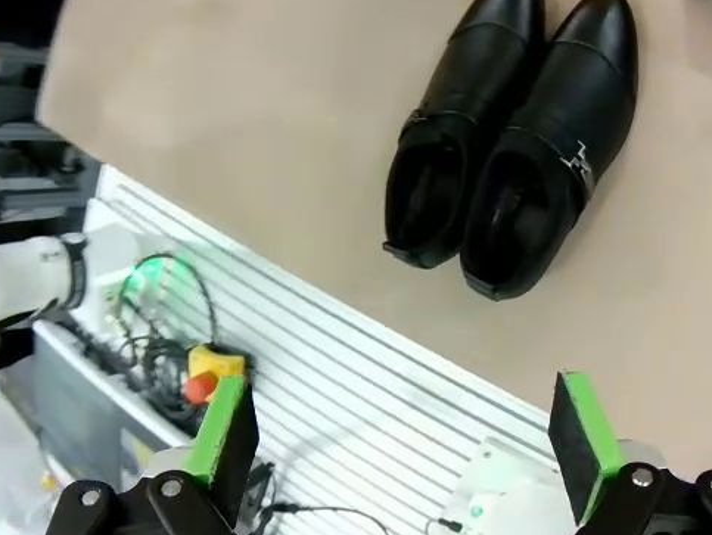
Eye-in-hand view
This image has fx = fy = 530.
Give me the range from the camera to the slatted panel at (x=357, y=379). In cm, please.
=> 72.0
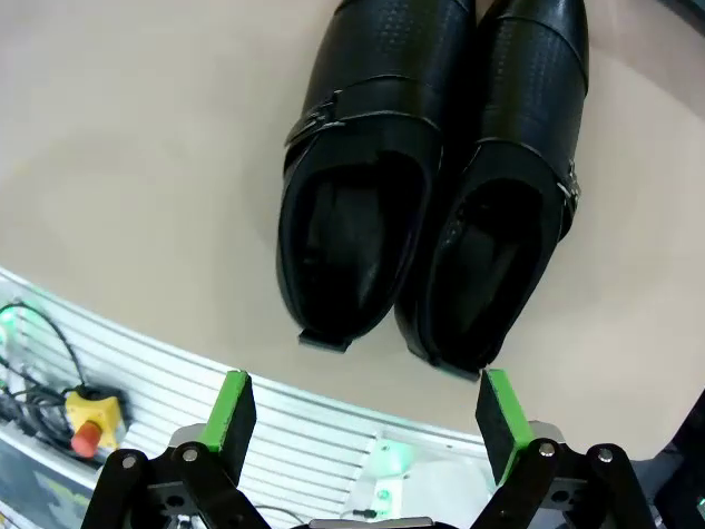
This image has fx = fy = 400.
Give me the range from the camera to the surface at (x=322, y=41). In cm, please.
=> 22.8
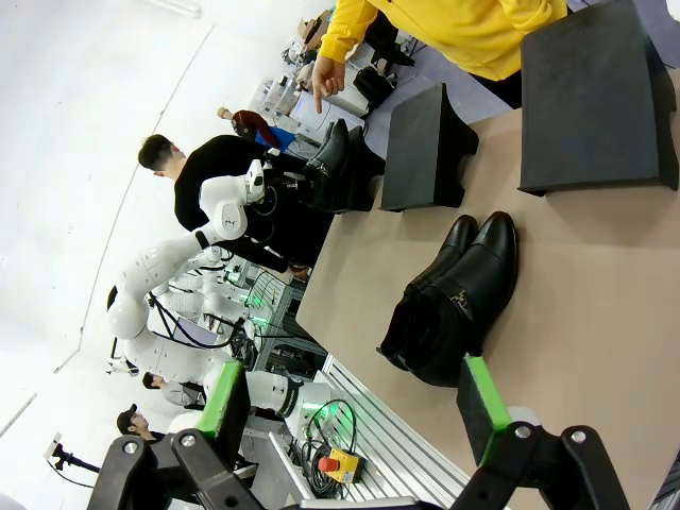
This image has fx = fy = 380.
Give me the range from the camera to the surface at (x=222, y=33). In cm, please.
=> 479.1
